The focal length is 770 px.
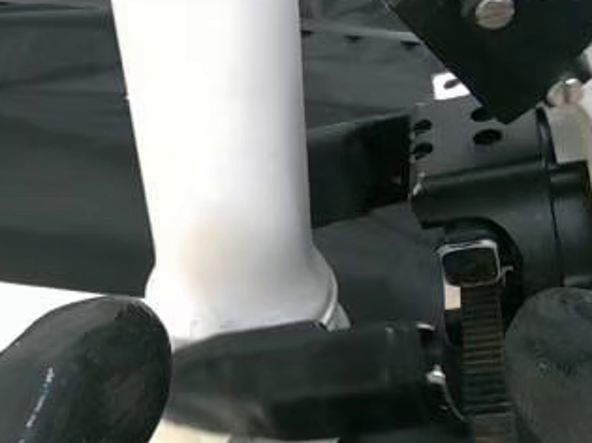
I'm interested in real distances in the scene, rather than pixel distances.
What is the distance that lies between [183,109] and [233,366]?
0.178 feet

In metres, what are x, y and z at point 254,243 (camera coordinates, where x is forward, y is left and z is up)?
(0.170, 0.009, -0.005)

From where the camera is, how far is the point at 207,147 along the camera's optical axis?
0.528ft

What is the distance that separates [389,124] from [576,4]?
0.257 feet

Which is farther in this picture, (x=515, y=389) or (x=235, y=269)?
(x=235, y=269)

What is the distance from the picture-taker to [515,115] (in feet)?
0.448

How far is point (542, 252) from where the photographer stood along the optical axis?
0.147 m

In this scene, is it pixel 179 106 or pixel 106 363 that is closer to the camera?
pixel 106 363

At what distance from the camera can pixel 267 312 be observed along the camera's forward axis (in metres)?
0.178

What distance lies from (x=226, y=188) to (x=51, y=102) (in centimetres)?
28.4

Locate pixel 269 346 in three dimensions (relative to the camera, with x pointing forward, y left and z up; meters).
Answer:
(0.154, 0.006, -0.026)

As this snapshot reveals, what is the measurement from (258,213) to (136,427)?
0.281ft

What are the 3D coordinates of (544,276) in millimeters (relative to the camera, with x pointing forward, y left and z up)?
(148, -48, -11)

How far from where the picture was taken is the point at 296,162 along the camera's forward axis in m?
0.170

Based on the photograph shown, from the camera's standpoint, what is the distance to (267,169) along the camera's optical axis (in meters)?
0.165

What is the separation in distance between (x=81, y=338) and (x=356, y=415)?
75 millimetres

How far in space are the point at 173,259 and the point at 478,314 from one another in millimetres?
71

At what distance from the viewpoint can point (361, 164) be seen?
0.197 m

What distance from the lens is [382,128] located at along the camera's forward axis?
0.637 ft

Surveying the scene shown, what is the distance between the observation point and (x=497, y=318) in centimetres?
14.5
